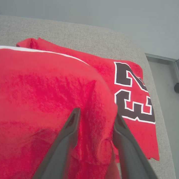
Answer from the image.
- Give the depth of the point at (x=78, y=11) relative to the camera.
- approx. 52.0 centimetres
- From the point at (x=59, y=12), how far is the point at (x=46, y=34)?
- approx. 34.7 centimetres
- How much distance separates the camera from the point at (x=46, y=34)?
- approx. 24.8 centimetres
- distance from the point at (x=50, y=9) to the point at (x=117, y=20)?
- approx. 27.9 centimetres
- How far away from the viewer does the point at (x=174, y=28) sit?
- approx. 56.8 centimetres
